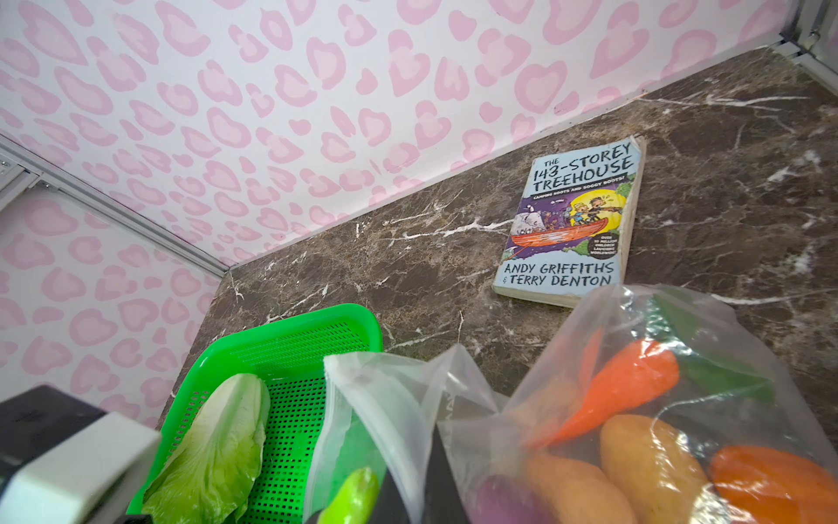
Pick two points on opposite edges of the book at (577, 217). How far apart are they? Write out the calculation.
Physical span ~ 12.9 cm
Edge pixels: (519, 207), (632, 227)
Apparent span = sqrt((632 - 519)**2 + (227 - 207)**2) = 115 px
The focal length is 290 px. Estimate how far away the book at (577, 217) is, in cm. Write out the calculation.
Distance from the camera = focal length * physical span / apparent span = 290 * 12.9 / 115 = 32.5 cm
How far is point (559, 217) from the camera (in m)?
0.351
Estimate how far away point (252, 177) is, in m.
0.608
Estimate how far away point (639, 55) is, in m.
0.406
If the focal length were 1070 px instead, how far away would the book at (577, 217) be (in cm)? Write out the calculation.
Distance from the camera = focal length * physical span / apparent span = 1070 * 12.9 / 115 = 120.0 cm
